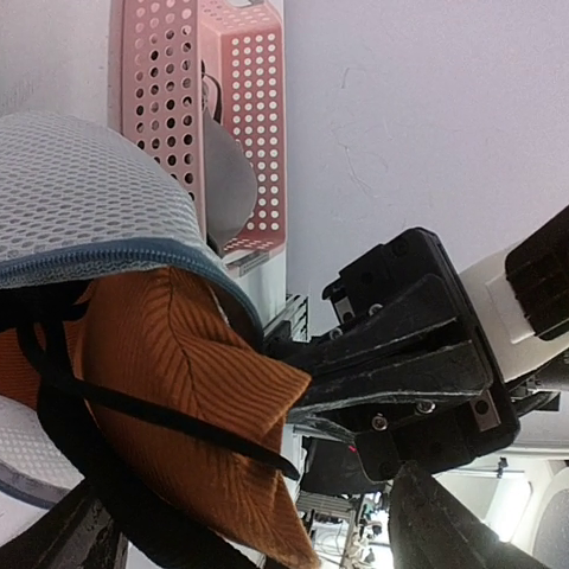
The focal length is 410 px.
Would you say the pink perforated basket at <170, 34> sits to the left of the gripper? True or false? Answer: True
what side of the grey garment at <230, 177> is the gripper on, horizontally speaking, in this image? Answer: Right
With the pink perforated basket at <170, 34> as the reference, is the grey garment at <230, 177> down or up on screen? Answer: Down
